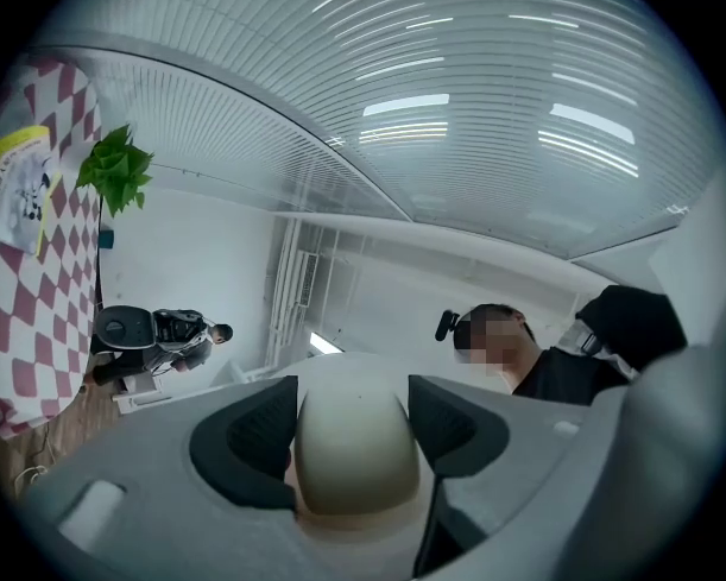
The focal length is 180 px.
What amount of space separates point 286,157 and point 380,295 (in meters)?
2.263

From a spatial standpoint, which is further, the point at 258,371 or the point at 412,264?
the point at 258,371

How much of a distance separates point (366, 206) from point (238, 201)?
6.182ft

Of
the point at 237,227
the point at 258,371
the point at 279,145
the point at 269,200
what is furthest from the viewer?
the point at 258,371

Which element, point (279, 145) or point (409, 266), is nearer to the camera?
point (279, 145)

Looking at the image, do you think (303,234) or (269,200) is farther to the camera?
(303,234)

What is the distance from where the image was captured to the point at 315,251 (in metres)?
3.157

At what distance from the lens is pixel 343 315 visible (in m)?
3.112

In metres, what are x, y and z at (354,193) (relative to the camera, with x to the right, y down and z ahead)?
(-0.049, -0.611, 1.038)

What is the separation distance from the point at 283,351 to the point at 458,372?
311.8 centimetres

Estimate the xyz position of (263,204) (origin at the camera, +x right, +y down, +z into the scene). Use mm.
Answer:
(-1272, -1104, 1982)

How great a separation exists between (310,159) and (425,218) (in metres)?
0.843

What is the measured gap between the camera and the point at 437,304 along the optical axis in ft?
7.543

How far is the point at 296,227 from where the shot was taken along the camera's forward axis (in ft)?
8.818

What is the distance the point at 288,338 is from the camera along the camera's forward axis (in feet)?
10.683

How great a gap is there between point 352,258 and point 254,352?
9.167 feet

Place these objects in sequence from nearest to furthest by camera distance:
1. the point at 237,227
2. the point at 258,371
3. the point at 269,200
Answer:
1. the point at 269,200
2. the point at 237,227
3. the point at 258,371

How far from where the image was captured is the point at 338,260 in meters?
3.131

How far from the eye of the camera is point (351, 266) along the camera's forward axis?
299.9cm

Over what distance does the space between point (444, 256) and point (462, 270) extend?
0.982ft

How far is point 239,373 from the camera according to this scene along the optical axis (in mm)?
2600

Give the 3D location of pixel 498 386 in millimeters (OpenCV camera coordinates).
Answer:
(1796, 1266, 1878)

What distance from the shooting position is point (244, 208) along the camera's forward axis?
224.5 centimetres
